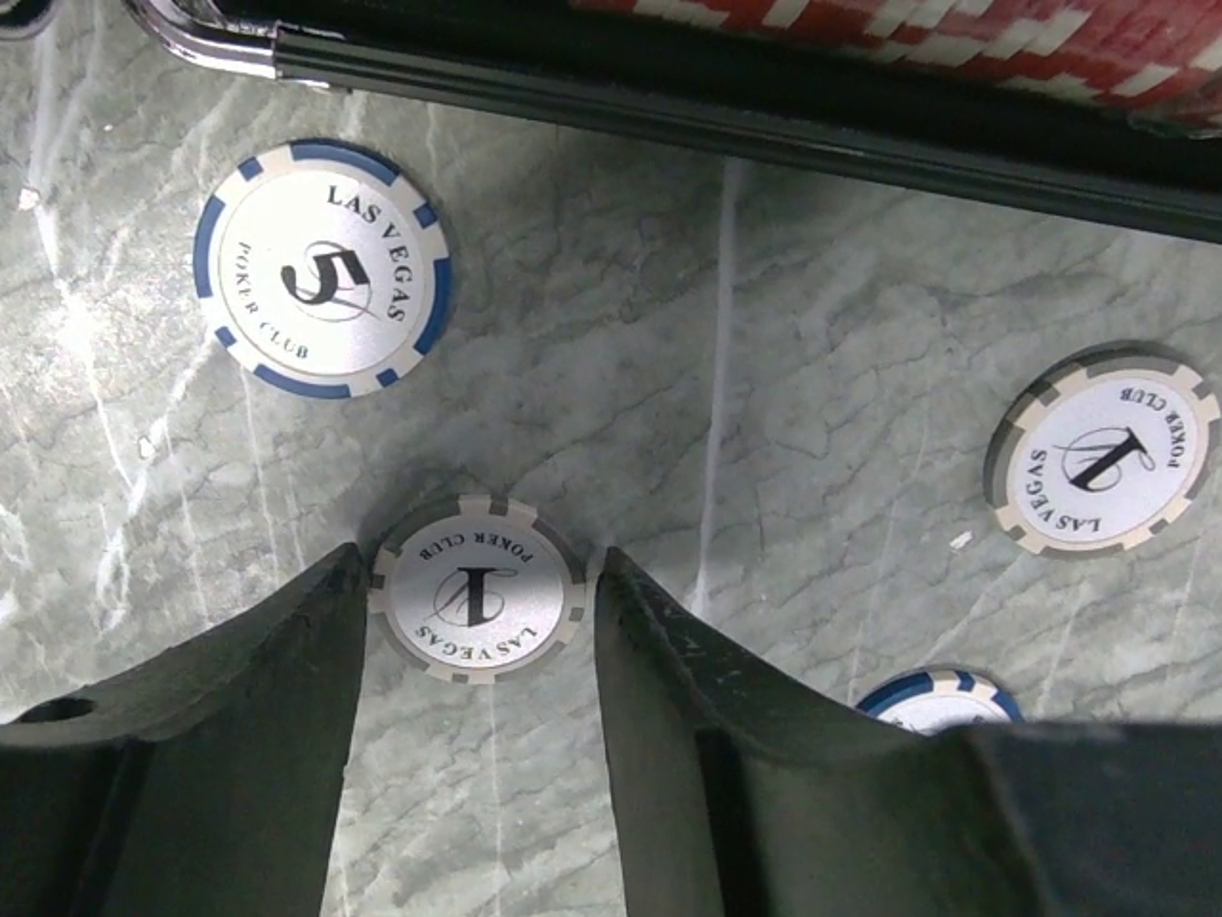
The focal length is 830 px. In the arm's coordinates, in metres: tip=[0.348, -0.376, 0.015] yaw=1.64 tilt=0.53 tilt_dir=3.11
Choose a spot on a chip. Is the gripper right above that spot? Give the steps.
Chip: at (321, 247)
Spot straight below the gripper: (479, 556)
Gap right in the picture ~ -0.024 m
Gap up in the picture ~ 0.055 m
Picture right, in the arm's axes = (cos(yaw), sin(yaw)) = (cos(1.64), sin(1.64)) = (-0.069, 0.998)
Picture up, in the arm's axes = (-sin(yaw), cos(yaw)) = (-0.998, -0.069)
Move = gap right * picture right + gap up * picture up = -0.024 * (-0.069, 0.998) + 0.055 * (-0.998, -0.069) = (-0.053, -0.028) m
New position = tip + move = (0.348, -0.376) + (-0.053, -0.028) = (0.295, -0.404) m
Length of the move = sqrt((-0.053)**2 + (-0.028)**2) = 0.060 m
Lined up (within 0.02 m)? 0.060 >= 0.02, so no
